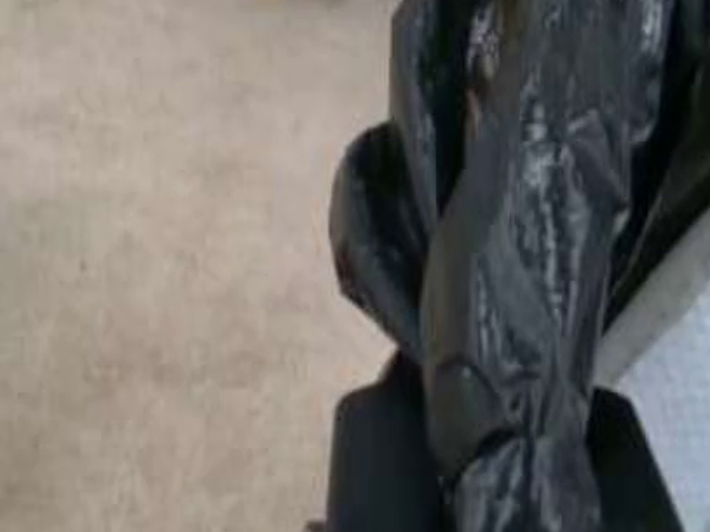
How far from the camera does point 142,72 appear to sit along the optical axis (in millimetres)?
1339

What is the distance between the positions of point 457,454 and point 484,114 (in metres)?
0.036

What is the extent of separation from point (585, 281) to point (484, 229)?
0.013m

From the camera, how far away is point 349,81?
1503 millimetres

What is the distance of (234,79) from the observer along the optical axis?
1.397m

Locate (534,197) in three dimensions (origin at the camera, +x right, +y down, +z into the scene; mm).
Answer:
(22, -6, 105)

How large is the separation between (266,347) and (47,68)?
1.872ft

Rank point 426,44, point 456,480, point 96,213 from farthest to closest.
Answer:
1. point 96,213
2. point 426,44
3. point 456,480

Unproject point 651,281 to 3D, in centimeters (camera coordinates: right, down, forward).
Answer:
(6.4, 0.3, 18.0)

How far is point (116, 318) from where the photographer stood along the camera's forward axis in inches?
35.54

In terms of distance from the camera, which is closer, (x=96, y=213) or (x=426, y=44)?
(x=426, y=44)

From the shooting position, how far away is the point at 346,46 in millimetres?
1609

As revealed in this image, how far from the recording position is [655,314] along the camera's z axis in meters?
0.178

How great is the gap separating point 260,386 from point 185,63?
643 millimetres

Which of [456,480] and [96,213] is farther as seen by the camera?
[96,213]

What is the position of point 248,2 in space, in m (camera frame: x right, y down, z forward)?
(-0.197, -0.368, 1.658)

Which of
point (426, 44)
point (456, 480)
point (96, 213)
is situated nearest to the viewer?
point (456, 480)

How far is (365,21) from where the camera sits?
68.77 inches

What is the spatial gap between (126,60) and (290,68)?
0.275m

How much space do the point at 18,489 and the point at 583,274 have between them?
0.696 m

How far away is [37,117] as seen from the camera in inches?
45.98

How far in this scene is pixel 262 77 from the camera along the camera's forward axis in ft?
4.710
